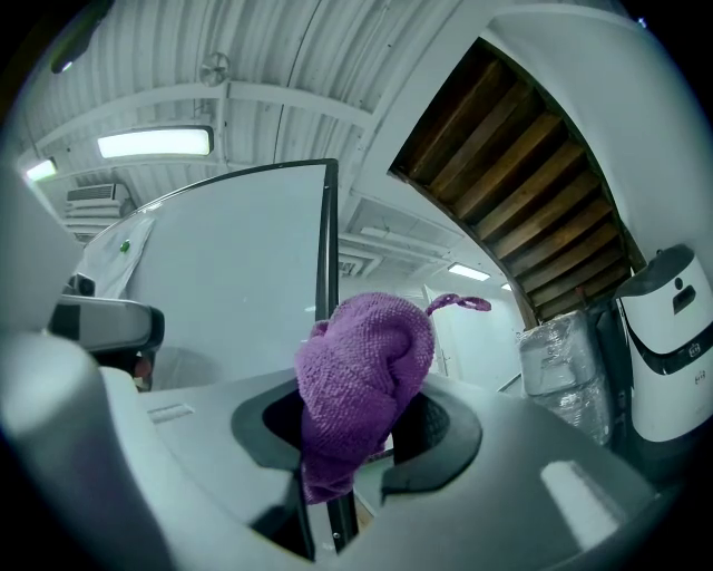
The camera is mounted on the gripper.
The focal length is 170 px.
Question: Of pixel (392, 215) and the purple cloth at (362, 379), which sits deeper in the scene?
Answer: pixel (392, 215)

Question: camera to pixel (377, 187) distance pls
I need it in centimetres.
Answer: 125.7 centimetres

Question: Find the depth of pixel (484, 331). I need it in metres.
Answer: 2.922 metres

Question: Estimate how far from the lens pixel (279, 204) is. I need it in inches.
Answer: 7.9 inches

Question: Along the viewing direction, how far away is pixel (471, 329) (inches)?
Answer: 110.4 inches

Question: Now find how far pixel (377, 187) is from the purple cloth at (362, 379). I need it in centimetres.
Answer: 145.7 centimetres

